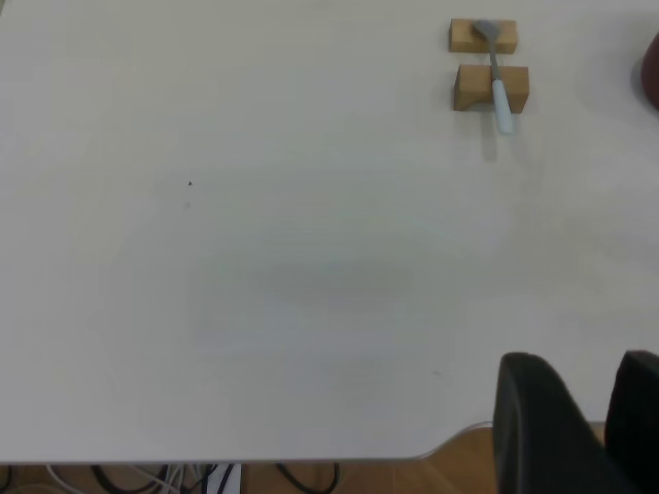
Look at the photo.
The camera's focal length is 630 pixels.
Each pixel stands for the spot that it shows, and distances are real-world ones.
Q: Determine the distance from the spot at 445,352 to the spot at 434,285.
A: About 5.7 centimetres
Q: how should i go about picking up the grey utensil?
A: grip it gently by the pale handle and lift straight up so the things under it don't get knocked.
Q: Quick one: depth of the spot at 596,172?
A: About 55.7 centimetres
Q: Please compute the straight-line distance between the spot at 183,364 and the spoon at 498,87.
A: About 34.7 centimetres
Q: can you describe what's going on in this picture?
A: a mostly empty white table is seen from above, with a small grey utensil lying across two wooden blocks near the top right. a dark reddish-brown rounded object is partly cut off at the right edge, and black gripper fingers reach in at the bottom right. below the table edge there are some cables over a brown surface.
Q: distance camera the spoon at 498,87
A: About 53.8 centimetres
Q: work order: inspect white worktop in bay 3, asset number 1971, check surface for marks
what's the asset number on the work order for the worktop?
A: the asset number is 1971.
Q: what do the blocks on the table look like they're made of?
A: wood, by the look of it
